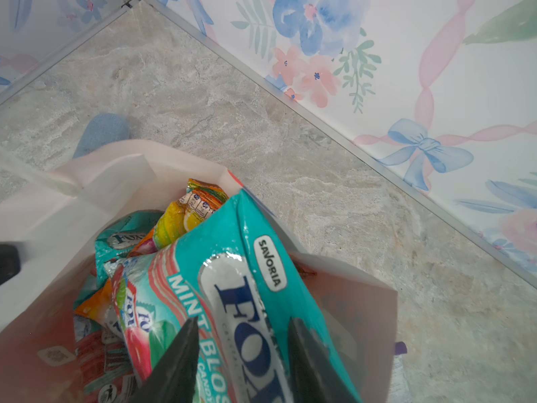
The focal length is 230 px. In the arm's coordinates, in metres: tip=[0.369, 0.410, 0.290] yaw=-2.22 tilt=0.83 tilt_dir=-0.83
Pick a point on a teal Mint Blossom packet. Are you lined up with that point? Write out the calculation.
Teal Mint Blossom packet: at (252, 279)
Spot straight below the gripper: (239, 328)
Gap right in the image ~ 0.005 m
Gap up in the image ~ 0.019 m
Image right, in the arm's axes = (cos(yaw), sin(yaw)) = (cos(-2.22), sin(-2.22)) = (-0.605, -0.797)
Image up, in the arm's axes = (-sin(yaw), cos(yaw)) = (0.797, -0.605)
Move = gap right * image right + gap up * image up = 0.005 * (-0.605, -0.797) + 0.019 * (0.797, -0.605) = (0.012, -0.015) m
Goal = tip + move = (0.369, 0.410) + (0.012, -0.015) = (0.381, 0.395) m
Length of the move = sqrt(0.012**2 + (-0.015)**2) = 0.019 m
Lined up (within 0.02 m)? 0.019 < 0.02, so yes
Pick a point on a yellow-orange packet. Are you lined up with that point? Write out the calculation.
Yellow-orange packet: at (189, 212)
Spot straight below the gripper: (239, 328)
Gap right in the image ~ -0.026 m
Gap up in the image ~ 0.059 m
Image right, in the arm's axes = (cos(yaw), sin(yaw)) = (cos(-2.22), sin(-2.22)) = (-0.605, -0.797)
Image up, in the arm's axes = (-sin(yaw), cos(yaw)) = (0.797, -0.605)
Move = gap right * image right + gap up * image up = -0.026 * (-0.605, -0.797) + 0.059 * (0.797, -0.605) = (0.063, -0.015) m
Goal = tip + move = (0.369, 0.410) + (0.063, -0.015) = (0.432, 0.395) m
Length of the move = sqrt(0.063**2 + (-0.015)**2) = 0.065 m
Lined up (within 0.02 m)? 0.065 >= 0.02, so no
